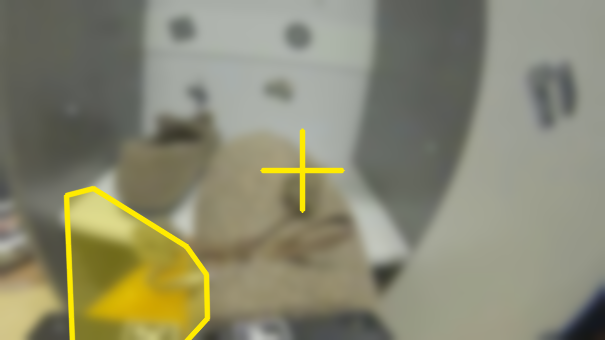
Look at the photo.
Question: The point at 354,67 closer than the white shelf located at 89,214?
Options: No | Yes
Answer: No

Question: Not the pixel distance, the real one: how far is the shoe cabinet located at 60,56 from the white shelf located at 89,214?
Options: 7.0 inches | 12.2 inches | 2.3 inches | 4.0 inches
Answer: 7.0 inches

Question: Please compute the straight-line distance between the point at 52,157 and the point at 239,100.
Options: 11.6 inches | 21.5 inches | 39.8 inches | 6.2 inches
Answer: 11.6 inches

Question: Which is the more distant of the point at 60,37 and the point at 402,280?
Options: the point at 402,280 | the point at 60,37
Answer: the point at 402,280

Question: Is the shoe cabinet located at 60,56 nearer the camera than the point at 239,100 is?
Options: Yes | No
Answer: Yes

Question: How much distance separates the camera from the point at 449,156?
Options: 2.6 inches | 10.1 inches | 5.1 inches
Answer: 10.1 inches

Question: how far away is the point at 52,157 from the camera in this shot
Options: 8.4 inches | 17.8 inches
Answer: 8.4 inches

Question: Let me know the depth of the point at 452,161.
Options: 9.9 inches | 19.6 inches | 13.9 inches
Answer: 9.9 inches

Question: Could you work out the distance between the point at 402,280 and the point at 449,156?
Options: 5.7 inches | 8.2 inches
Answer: 5.7 inches

